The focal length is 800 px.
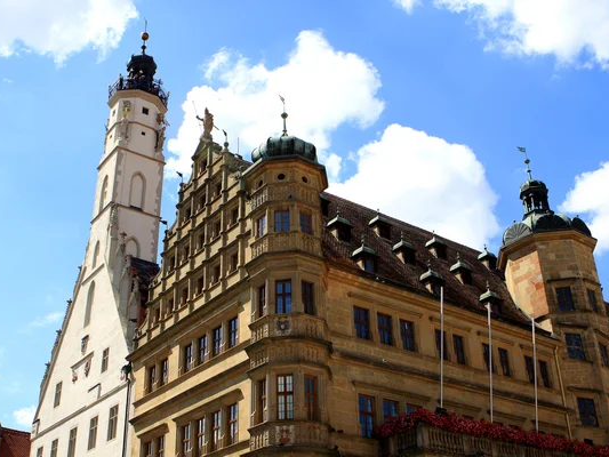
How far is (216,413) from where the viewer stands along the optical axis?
30154 millimetres

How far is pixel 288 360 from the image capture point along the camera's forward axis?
27277 mm

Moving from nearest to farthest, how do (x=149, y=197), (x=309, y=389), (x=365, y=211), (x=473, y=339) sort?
(x=309, y=389), (x=473, y=339), (x=365, y=211), (x=149, y=197)

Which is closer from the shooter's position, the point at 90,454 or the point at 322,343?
the point at 322,343

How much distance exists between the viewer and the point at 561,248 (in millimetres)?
40610

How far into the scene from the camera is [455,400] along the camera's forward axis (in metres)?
32.3

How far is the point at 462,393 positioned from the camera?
3270 centimetres

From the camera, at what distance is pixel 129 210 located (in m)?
48.6

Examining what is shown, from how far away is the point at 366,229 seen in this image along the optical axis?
38440 mm

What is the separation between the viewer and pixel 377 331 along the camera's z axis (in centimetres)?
3144

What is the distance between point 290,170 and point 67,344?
21.2 metres

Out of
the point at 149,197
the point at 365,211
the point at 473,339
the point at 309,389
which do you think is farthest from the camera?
the point at 149,197

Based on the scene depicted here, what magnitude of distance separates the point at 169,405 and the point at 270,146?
37.4ft

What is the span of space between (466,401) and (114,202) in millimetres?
25238

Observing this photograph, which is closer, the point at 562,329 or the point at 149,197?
the point at 562,329

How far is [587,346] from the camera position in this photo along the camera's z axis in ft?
126

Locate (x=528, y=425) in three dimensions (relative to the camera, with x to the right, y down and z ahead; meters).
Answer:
(9.59, 8.44, 34.45)

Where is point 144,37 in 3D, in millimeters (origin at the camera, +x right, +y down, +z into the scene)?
(-12199, -14595, 61029)

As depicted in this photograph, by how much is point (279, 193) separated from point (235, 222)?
9.68ft

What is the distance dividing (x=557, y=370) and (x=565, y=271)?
17.2 feet

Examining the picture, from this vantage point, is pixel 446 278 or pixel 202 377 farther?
pixel 446 278

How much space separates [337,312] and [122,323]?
1432cm

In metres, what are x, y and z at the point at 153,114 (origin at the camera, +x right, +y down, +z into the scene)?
(-10.08, -7.60, 53.49)
